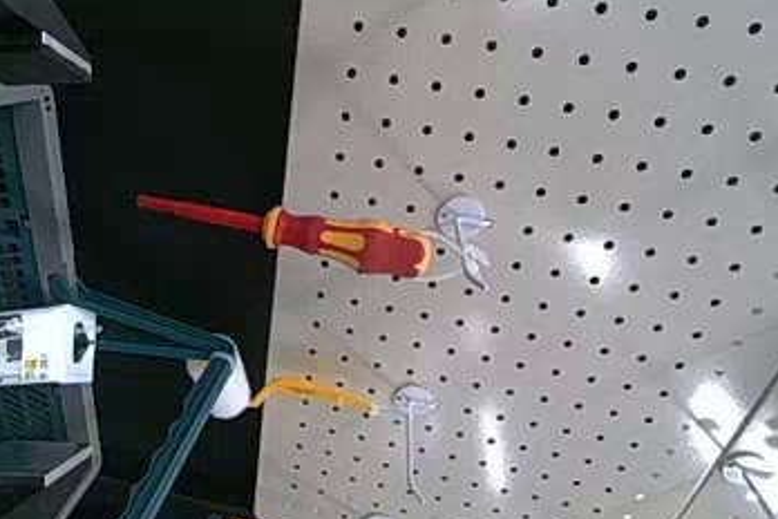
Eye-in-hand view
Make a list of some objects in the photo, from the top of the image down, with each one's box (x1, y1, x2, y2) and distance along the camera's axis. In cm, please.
- red yellow screwdriver: [136, 195, 434, 277], 29.0 cm
- white metal hook: [436, 195, 494, 291], 35.5 cm
- white metal hook: [393, 385, 438, 503], 42.9 cm

